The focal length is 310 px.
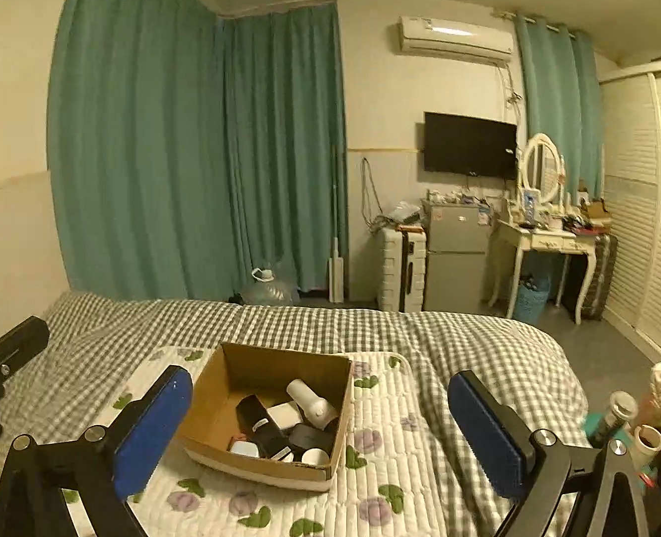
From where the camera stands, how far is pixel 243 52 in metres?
1.990

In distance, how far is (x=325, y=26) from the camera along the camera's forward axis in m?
1.853

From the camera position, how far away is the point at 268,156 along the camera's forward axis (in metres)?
2.264

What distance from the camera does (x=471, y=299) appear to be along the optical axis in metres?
1.945

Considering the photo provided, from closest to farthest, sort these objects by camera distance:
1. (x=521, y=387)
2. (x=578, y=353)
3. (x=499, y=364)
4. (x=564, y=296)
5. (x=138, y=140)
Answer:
(x=521, y=387) < (x=499, y=364) < (x=138, y=140) < (x=578, y=353) < (x=564, y=296)

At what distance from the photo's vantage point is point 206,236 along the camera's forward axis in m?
1.995

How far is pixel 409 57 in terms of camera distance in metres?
1.861

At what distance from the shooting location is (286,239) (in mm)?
2427

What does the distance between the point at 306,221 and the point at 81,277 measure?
1693 mm

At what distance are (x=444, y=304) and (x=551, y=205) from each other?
1.174 m

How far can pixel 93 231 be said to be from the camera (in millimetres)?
991

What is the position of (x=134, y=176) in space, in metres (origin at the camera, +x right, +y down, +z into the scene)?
(-0.949, -0.461, 1.229)

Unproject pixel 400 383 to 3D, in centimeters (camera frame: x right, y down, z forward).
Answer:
(12.7, 20.5, 51.5)

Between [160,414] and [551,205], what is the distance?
2.553 m

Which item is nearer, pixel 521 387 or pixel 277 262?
pixel 521 387

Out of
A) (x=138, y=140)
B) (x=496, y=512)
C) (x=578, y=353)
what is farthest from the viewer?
(x=578, y=353)

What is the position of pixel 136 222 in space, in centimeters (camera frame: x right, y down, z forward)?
(-95.5, -23.8, 129.4)

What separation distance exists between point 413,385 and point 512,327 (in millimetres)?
309

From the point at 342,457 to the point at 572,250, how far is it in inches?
83.51

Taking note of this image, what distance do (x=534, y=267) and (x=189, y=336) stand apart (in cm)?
235.0

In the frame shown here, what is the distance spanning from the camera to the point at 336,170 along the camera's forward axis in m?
2.231

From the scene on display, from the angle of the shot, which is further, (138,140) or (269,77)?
(269,77)

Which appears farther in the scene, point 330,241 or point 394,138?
point 330,241
